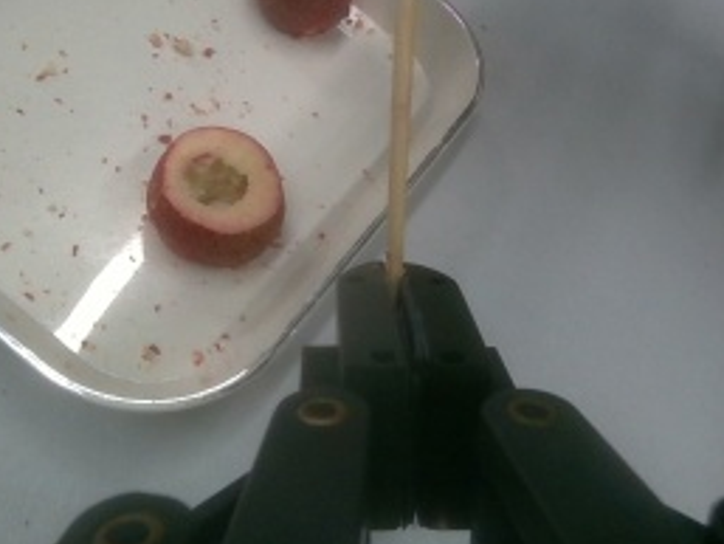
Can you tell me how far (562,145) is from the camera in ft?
0.679

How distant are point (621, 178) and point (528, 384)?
0.088 meters

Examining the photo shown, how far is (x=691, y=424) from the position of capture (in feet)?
0.594

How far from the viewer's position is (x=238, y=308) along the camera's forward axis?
0.141 m

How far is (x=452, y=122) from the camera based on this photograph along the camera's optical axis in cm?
16.9

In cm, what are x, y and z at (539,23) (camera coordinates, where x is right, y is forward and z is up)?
(6.5, 22.8, 9.1)

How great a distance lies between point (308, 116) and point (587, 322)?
100 millimetres

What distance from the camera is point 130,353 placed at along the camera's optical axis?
128 millimetres

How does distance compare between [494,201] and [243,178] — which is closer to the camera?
[243,178]

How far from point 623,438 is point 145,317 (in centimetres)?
13.0

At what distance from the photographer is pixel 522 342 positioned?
0.170 metres

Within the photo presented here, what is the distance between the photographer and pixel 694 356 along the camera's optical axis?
0.192m

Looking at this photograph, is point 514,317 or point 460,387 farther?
point 514,317

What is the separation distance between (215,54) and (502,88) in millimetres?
96

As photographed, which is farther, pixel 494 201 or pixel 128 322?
pixel 494 201

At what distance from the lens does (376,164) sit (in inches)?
6.75

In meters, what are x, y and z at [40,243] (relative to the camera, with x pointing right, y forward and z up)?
(-0.070, 0.129, 0.006)

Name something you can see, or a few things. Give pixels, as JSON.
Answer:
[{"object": "thin wooden skewer", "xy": [404, 108]}]
